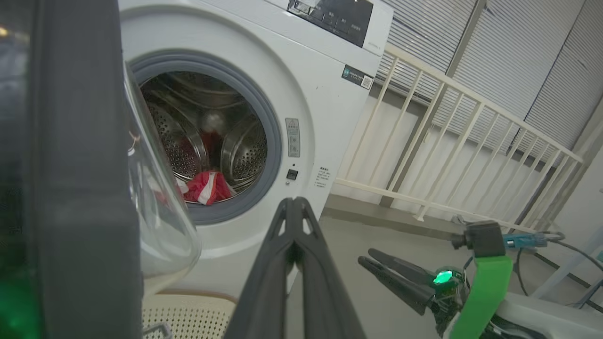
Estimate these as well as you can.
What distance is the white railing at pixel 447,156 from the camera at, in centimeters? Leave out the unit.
151.2
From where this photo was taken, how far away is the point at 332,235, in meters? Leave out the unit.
1.179
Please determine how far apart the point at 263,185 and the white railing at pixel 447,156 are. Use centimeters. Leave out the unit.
149.6
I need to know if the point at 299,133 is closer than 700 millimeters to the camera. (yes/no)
Yes.
